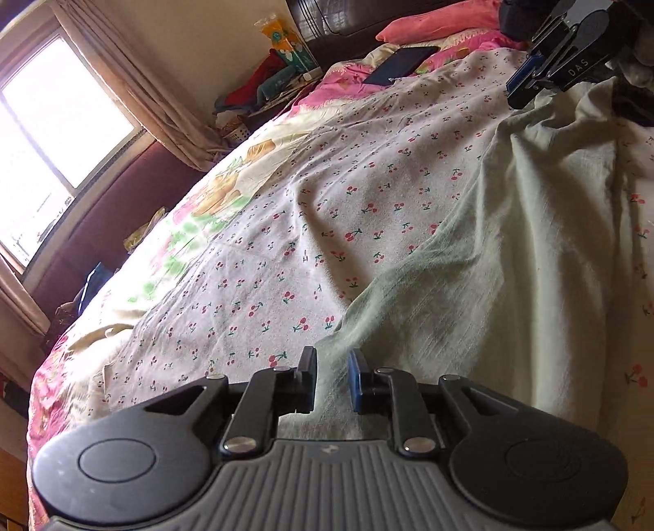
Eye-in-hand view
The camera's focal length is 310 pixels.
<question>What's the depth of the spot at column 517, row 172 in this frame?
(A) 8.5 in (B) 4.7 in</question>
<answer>(A)</answer>
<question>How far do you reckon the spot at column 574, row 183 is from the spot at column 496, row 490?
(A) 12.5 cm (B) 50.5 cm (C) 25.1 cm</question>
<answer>(C)</answer>
